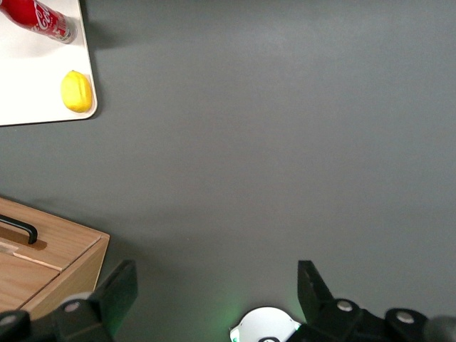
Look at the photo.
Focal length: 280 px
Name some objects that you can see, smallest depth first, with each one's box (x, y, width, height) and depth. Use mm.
- red bottle: [0, 0, 77, 43]; 452 mm
- wooden drawer box: [0, 198, 109, 121]; 527 mm
- yellow lemon: [61, 71, 32, 42]; 558 mm
- white tray: [0, 0, 97, 125]; 571 mm

